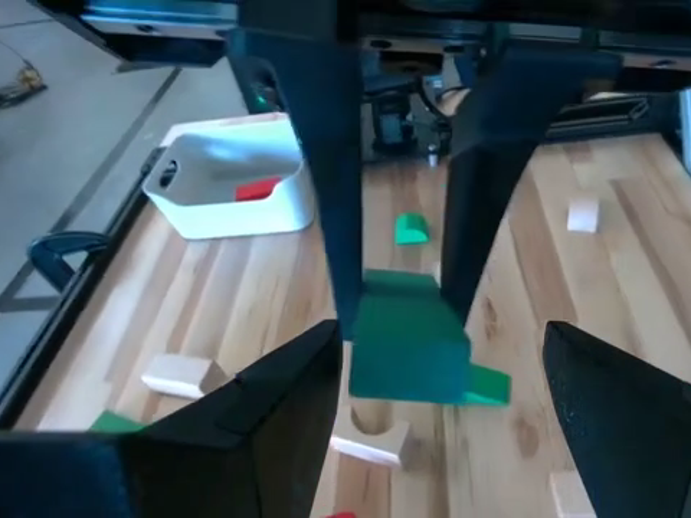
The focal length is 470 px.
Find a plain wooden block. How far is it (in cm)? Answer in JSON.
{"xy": [183, 376], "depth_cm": 42.1}
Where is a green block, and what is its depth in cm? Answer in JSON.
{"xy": [490, 382], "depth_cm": 40.0}
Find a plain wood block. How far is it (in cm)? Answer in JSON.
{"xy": [583, 207], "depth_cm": 52.3}
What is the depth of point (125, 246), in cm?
60.4
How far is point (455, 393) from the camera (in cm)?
9.3
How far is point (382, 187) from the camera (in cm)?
62.2
